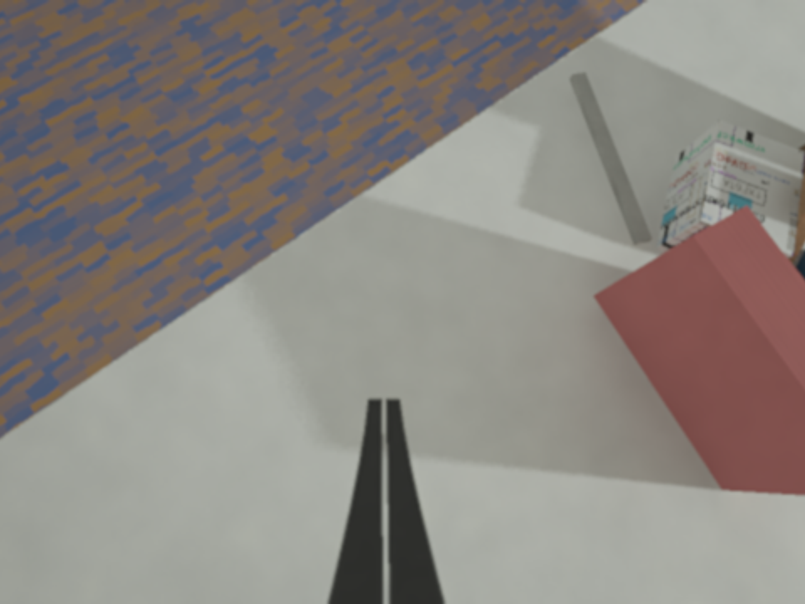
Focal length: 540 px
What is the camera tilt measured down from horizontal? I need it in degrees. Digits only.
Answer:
71
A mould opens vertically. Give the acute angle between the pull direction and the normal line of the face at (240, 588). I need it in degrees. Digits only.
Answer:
0
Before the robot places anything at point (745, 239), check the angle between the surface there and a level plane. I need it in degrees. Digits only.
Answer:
0
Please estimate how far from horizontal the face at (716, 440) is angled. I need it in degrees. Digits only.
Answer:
90
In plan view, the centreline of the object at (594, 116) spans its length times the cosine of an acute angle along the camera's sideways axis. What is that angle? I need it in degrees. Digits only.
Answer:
76
